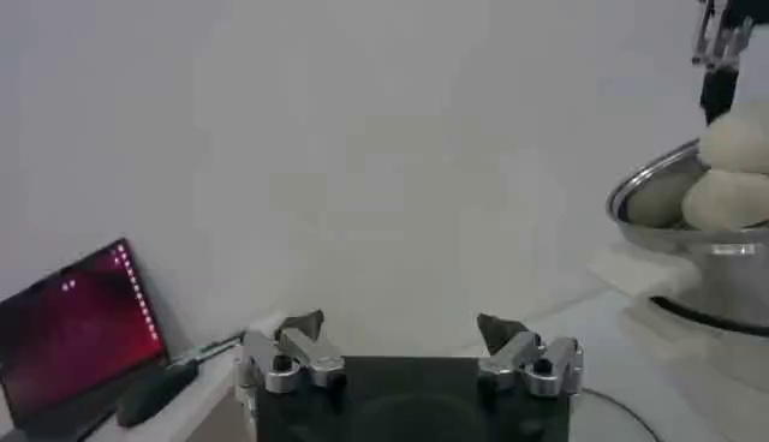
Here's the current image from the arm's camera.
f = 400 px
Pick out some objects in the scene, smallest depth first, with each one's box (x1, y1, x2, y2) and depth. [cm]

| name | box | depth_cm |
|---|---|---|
| metal steamer pot | [607, 141, 769, 336] | 25.3 |
| white steamed bun | [699, 101, 769, 174] | 28.3 |
| white steamed bun | [682, 169, 769, 231] | 36.6 |
| black laptop | [0, 239, 168, 442] | 76.9 |

